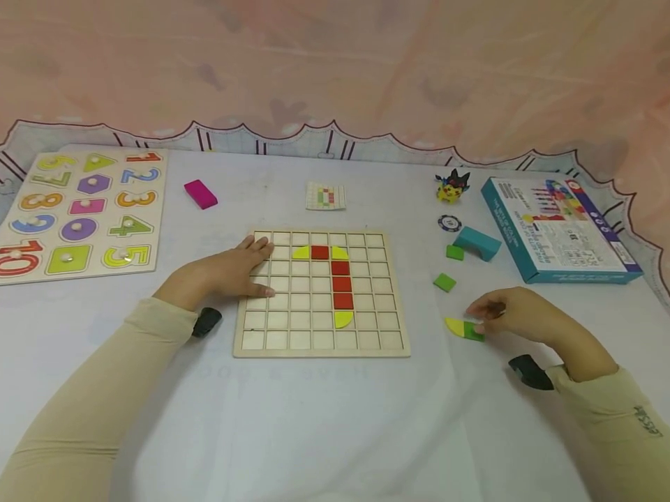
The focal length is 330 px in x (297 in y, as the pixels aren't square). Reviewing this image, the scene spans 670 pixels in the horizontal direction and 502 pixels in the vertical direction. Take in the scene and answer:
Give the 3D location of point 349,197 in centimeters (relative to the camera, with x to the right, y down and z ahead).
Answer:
(2.4, -10.6, 59.7)

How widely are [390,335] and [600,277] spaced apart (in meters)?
0.341

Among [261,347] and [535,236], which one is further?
[535,236]

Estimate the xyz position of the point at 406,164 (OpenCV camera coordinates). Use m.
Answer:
(0.141, -0.190, 0.674)

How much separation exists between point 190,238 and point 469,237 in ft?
1.441

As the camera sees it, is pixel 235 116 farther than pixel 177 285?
Yes

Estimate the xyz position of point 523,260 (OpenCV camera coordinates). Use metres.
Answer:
(0.287, 0.016, 0.532)

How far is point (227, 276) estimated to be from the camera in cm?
38.3

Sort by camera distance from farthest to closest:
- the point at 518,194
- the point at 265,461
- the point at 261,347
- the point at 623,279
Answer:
the point at 518,194
the point at 623,279
the point at 261,347
the point at 265,461

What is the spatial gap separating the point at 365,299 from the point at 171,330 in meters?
0.252

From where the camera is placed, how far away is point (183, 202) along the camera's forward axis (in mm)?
542

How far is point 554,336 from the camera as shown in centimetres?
37.0

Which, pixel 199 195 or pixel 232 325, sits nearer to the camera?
pixel 232 325

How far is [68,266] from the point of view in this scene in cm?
43.5

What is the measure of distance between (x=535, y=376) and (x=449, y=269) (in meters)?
0.190

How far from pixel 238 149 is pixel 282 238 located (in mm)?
240

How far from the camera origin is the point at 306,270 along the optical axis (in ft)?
1.606

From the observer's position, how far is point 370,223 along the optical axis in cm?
56.5

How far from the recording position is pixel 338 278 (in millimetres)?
486

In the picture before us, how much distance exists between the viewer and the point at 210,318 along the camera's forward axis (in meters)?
0.407

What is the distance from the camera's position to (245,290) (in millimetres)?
415

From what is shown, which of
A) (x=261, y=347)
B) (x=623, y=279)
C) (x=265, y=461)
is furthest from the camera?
(x=623, y=279)

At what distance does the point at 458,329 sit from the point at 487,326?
0.131 ft
